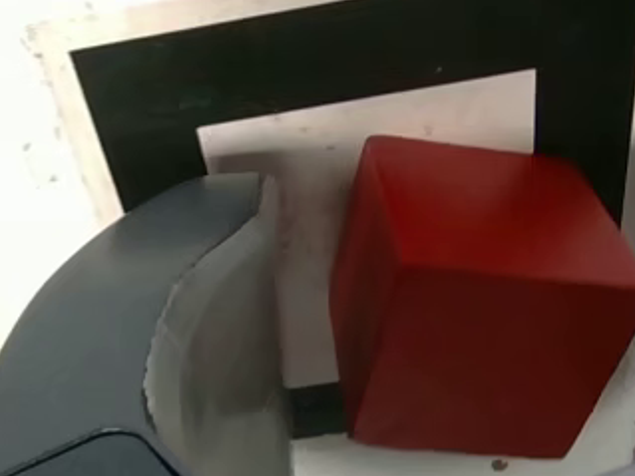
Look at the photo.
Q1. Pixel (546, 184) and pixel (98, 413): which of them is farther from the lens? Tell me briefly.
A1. I think pixel (546, 184).

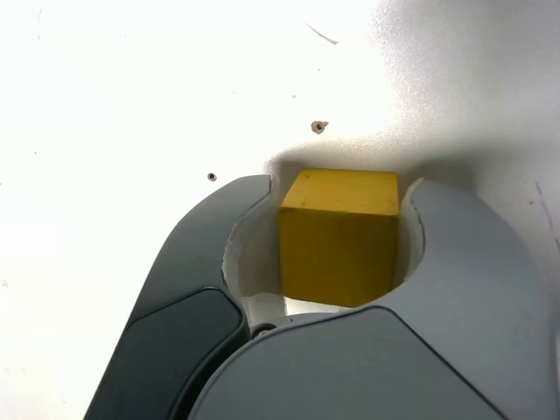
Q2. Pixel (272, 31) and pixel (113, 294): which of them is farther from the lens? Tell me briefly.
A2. I think pixel (113, 294).

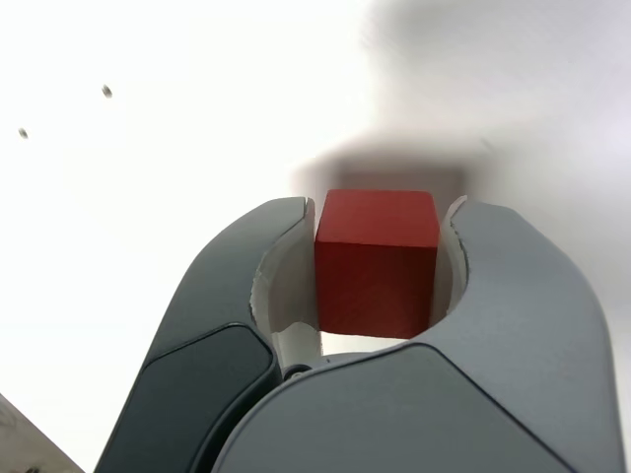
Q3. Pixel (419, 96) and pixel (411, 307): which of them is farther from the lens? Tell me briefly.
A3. I think pixel (419, 96).

